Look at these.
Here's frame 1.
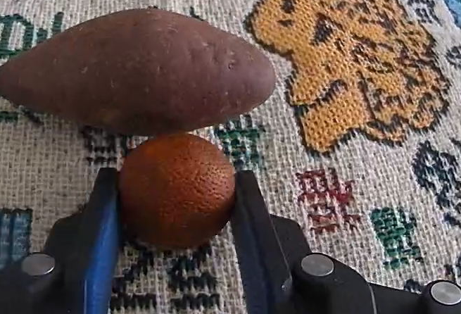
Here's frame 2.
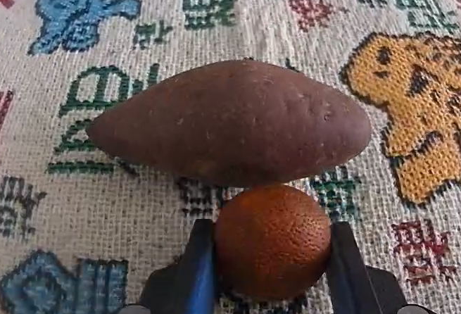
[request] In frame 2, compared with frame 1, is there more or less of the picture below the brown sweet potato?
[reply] less
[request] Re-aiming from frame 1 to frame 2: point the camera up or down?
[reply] up
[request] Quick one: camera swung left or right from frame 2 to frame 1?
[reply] right
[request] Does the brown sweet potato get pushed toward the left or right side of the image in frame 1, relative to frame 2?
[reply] left
